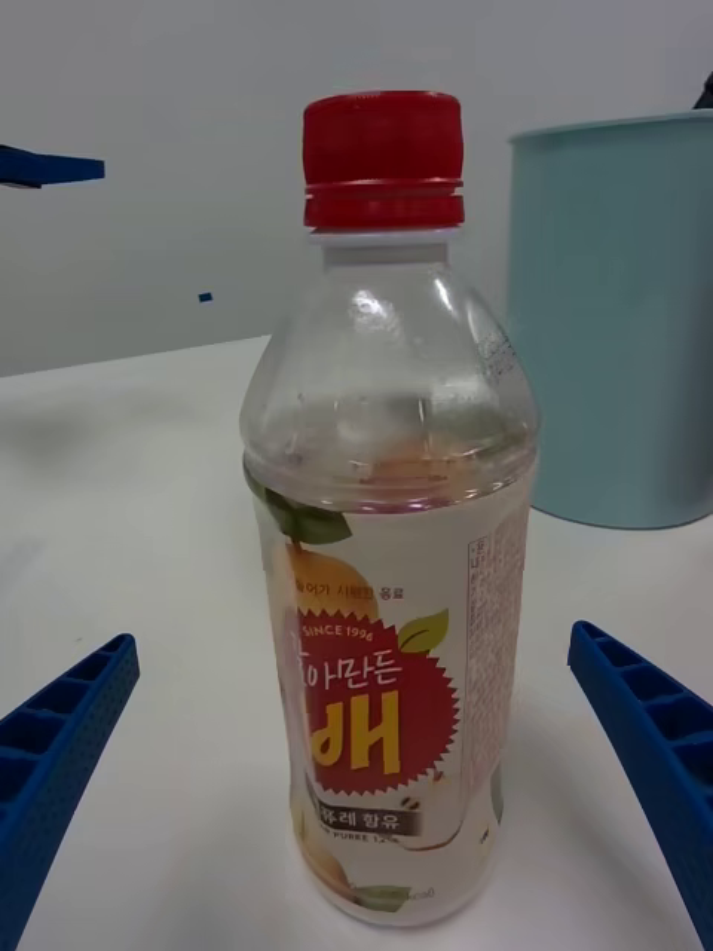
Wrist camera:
true distance the blue bin located at (x=617, y=320) to the bottle located at (x=389, y=519)	25.8 cm.
the bottle located at (x=389, y=519) width across	6.0 cm.
camera depth of the bottle located at (x=389, y=519)	11.0 cm.
measured depth of the blue bin located at (x=617, y=320)	30.9 cm.
